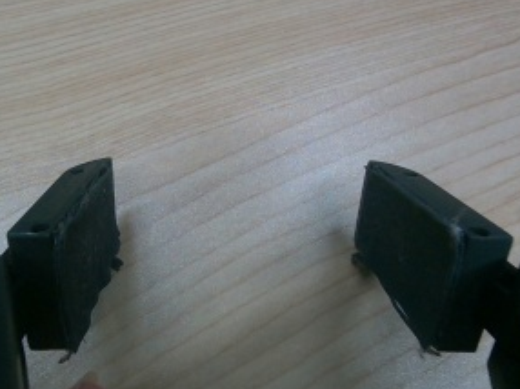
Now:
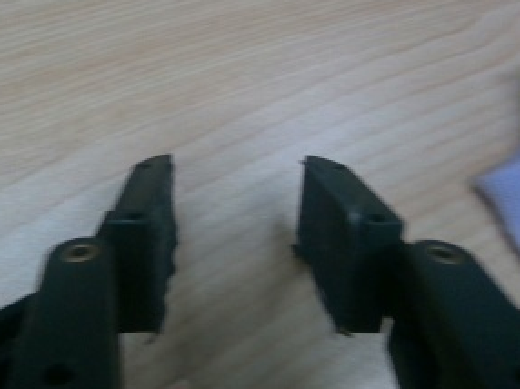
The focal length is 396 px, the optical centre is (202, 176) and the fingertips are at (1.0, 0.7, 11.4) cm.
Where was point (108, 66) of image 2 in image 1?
[144, 76]
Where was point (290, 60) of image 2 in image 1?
[333, 72]
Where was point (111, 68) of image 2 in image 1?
[149, 77]
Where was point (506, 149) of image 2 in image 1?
out of view
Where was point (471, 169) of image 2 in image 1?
out of view
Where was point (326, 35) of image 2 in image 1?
[370, 46]
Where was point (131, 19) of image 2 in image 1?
[168, 28]
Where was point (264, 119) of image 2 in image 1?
[308, 132]
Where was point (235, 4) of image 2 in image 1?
[275, 14]
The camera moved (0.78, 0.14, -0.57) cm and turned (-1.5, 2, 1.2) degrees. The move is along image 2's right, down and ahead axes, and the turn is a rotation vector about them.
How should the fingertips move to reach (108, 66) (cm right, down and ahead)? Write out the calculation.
Match in image 1: (144, 76)
Lens distortion: small
With the camera's turn undone = (144, 76) rotated by (1.5, -2, -1.2) degrees = (127, 66)
Shift in x = 127 - 108 = 19 px
Pixels from centre = 127 - 202 = -75 px
Depth = (focal length * move right - pixels from centre * move ahead) / shift = (396 * 0.78 - (-75) * (-0.57)) / 19 = (308.88 - 42.75) / 19 = 266.13 / 19 = 14.0 cm
Right of the camera = (x - centre x) * depth / focal length = (108 - 202) * 14.0 / 396 = -3.3 cm
Down from the camera = (y - centre y) * depth / focal length = (66 - 176) * 14.0 / 396 = -3.9 cm
Offset = (right, down, depth) - fingertips = (-3.3, -3.9, 14.0) - (1.0, 0.7, 11.4) = (-4.3, -4.6, 2.6) cm
Would closing now pinch that exact spot? no
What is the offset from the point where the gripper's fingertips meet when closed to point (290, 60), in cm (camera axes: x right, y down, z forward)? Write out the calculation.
Match in image 1: (333, 72)
Lens distortion: small
With the camera's turn undone = (333, 72) rotated by (1.5, -2, -1.2) degrees = (316, 59)
Shift in x = 316 - 290 = 26 px
Pixels from centre = 316 - 202 = 114 px
Depth = (focal length * move right - pixels from centre * move ahead) / shift = (396 * 0.78 - 114 * (-0.57)) / 26 = (308.88 - (-64.98)) / 26 = 373.86 / 26 = 14.4 cm
Right of the camera = (x - centre x) * depth / focal length = (290 - 202) * 14.4 / 396 = 3.2 cm
Down from the camera = (y - centre y) * depth / focal length = (60 - 176) * 14.4 / 396 = -4.2 cm
Offset = (right, down, depth) - fingertips = (3.2, -4.2, 14.4) - (1.0, 0.7, 11.4) = (2.2, -4.9, 3.0) cm
Would closing now pinch that exact spot? no
